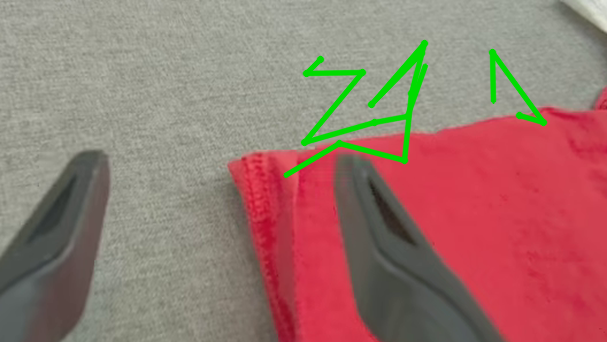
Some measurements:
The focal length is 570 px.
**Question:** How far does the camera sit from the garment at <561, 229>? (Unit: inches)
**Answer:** 8.6 inches or so.

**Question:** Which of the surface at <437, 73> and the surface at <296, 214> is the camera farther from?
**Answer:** The surface at <437, 73> is deeper.

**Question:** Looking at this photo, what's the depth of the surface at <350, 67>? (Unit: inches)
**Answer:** Depth: 9.5 inches.

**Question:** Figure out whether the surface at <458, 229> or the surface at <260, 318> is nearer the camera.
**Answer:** It's the surface at <260, 318>.

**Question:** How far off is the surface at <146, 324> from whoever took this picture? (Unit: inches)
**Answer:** 5.9 inches or so.

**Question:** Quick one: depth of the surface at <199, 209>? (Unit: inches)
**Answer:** It's roughly 6.9 inches from the lens.

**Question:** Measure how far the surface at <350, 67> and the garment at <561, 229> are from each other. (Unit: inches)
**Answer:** Approximately 3.9 inches.

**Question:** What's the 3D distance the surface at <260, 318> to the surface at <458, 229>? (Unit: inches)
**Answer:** Roughly 3.1 inches in a straight line.

